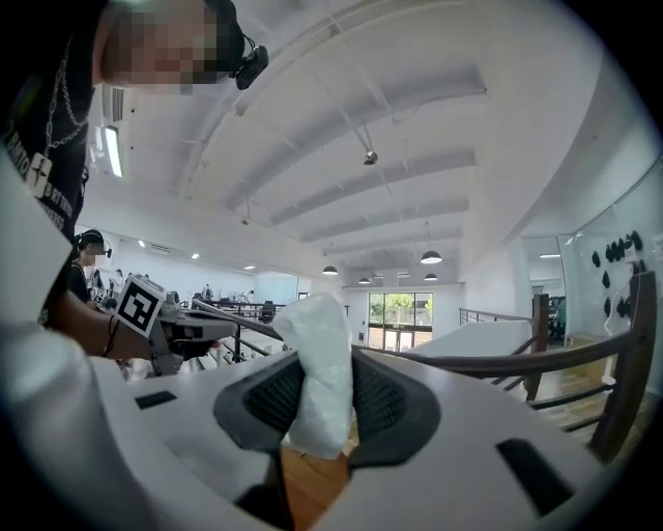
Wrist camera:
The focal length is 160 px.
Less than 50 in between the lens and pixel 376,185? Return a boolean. false
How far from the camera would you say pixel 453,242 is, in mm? 4392
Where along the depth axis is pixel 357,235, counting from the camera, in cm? 521.8
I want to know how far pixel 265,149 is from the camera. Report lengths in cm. 213.3
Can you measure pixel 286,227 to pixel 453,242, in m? 5.611
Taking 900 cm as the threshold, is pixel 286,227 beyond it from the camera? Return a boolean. false
